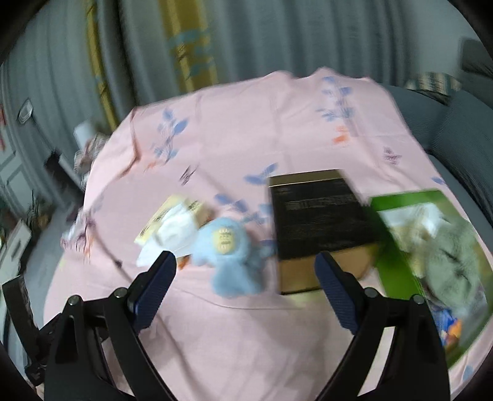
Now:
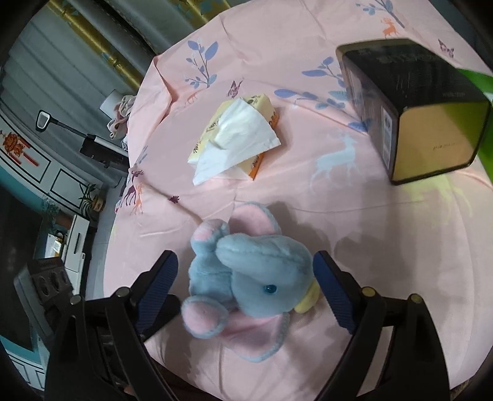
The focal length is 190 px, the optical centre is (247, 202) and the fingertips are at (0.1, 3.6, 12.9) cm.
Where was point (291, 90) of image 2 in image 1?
[229, 196]
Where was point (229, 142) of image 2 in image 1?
[167, 240]
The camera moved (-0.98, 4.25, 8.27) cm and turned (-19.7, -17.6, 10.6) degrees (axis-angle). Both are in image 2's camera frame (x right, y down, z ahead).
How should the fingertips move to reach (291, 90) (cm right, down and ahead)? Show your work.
In image 1: (229, 196)
Lens distortion: too large to triangulate
Estimated depth ≈ 26.0 cm
Right of the camera ≈ 7.1 cm
Down from the camera ≈ -17.9 cm
From the fingertips = (right, down, depth) - fingertips = (7.1, -17.9, 26.0) - (0.1, 3.6, 12.9) = (7.0, -21.5, 13.1) cm
Between the fingers? no
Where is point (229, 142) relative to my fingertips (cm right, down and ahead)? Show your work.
In image 1: (167, 240)
Lens distortion: too large to triangulate
Estimated depth ≈ 20.0 cm
Right of the camera ≈ -2.0 cm
Down from the camera ≈ -6.5 cm
From the fingertips = (right, down, depth) - fingertips = (-2.0, -6.5, 20.0) - (0.1, 3.6, 12.9) = (-2.1, -10.1, 7.1) cm
Between the fingers? no
